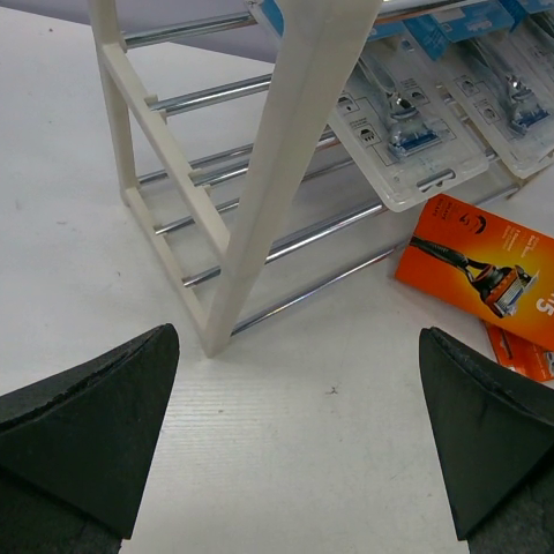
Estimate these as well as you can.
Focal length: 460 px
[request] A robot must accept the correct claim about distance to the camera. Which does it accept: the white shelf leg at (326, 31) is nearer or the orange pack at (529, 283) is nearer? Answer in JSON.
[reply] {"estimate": "the white shelf leg is nearer"}
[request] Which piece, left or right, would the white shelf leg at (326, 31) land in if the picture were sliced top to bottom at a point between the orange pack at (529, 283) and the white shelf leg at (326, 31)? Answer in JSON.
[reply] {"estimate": "left"}
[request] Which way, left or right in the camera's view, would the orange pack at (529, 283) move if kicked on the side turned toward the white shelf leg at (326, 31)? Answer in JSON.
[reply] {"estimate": "right"}
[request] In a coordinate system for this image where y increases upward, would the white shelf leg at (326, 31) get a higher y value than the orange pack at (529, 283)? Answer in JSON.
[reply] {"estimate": "yes"}
